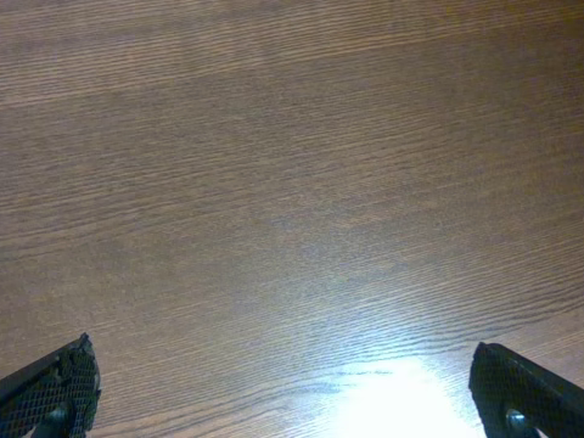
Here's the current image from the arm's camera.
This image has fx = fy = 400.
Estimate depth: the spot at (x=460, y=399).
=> 14.2 inches.
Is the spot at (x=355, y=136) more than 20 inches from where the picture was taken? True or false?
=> False.
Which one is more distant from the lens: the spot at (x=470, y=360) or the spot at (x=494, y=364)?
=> The spot at (x=470, y=360).
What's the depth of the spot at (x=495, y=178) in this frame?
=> 14.4 inches.
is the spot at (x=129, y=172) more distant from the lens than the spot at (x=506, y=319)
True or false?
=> False.
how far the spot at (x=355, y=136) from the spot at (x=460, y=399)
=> 10.1 inches.
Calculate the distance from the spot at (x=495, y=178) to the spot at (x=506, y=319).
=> 5.2 inches.
